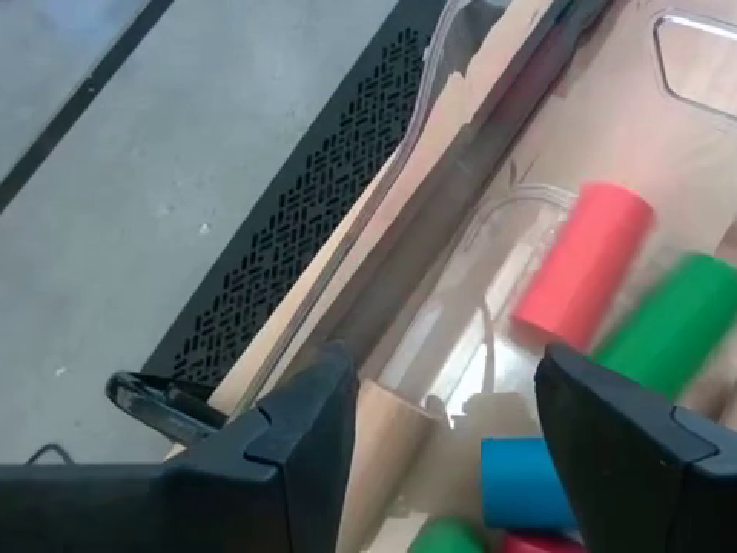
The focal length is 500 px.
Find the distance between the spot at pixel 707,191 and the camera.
~197 millimetres
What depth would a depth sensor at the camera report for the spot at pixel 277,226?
~535 millimetres
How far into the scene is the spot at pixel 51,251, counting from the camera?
~1331 millimetres
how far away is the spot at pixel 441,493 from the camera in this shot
~184 millimetres
